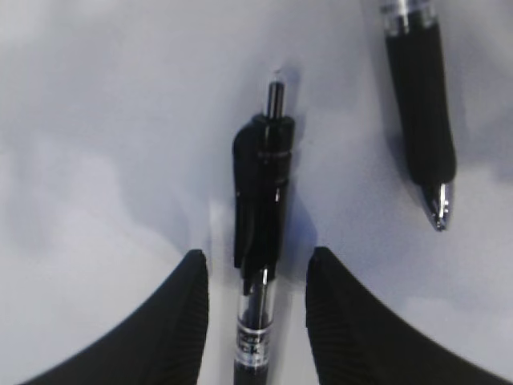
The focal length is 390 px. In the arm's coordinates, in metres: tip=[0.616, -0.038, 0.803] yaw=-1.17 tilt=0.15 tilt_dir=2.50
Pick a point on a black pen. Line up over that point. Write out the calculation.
Black pen: pixel (412, 28)
Spot straight below the gripper: (254, 259)
Gap right in the image ≈ 0.035 m
Gap up in the image ≈ 0.067 m
Image right, in the arm's axes = (cos(yaw), sin(yaw)) = (cos(-1.17), sin(-1.17)) = (0.390, -0.921)
Image up, in the arm's axes = (-sin(yaw), cos(yaw)) = (0.921, 0.390)
Move = gap right * image right + gap up * image up = 0.035 * (0.390, -0.921) + 0.067 * (0.921, 0.390) = (0.075, -0.006) m
Goal = tip + move = (0.616, -0.038) + (0.075, -0.006) = (0.691, -0.044) m
Length of the move = sqrt(0.075^2 + (-0.006)^2) = 0.075 m
Lined up before the move (within 0.02 m)? 0.075 >= 0.02, so no
